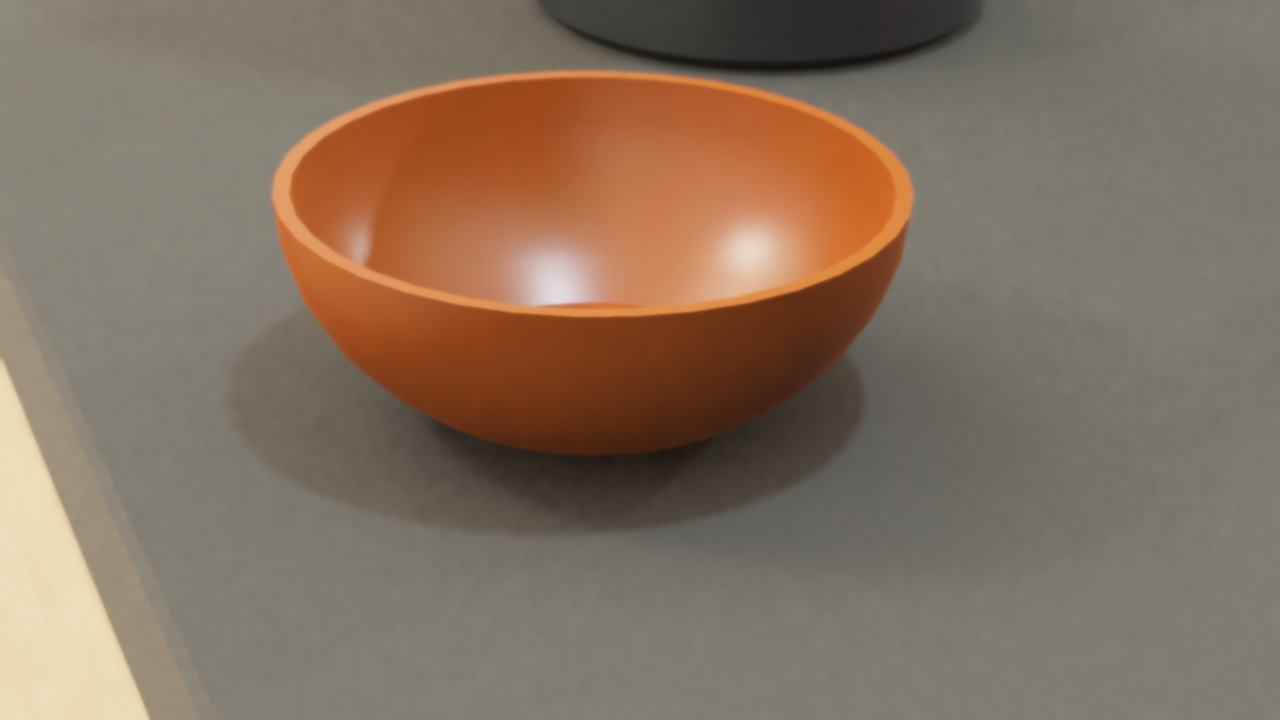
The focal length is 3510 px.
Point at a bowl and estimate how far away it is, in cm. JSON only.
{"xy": [592, 237], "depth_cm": 68.1}
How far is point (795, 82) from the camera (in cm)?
79.7
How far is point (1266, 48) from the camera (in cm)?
82.1
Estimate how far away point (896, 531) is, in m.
0.601
